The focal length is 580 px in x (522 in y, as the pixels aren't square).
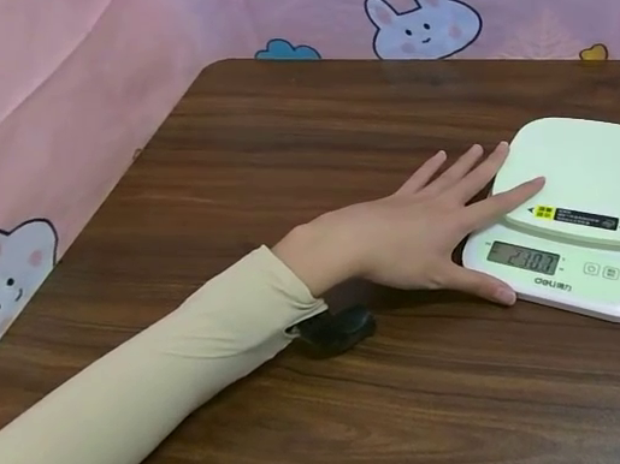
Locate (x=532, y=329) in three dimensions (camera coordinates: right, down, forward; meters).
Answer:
(0.157, 0.078, 0.396)

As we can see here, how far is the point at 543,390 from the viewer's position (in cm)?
36.5

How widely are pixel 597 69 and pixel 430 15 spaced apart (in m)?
0.192

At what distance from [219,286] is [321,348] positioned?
86mm

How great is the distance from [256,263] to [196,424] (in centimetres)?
13.4

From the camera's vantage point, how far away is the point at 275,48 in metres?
0.713

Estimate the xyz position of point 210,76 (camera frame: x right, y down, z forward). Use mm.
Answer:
(-116, -209, 729)

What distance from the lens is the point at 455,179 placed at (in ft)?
1.500

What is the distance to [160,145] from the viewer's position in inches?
25.75

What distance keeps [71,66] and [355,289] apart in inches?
13.01

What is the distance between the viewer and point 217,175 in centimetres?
60.0

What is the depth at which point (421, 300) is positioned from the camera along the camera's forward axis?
43.5 cm

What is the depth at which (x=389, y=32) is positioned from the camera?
633mm

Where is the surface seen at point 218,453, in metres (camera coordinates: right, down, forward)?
(-0.054, 0.157, 0.409)

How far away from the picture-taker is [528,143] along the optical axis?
0.467 meters

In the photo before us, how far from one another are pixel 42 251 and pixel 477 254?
14.30 inches

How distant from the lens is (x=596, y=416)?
13.62 inches
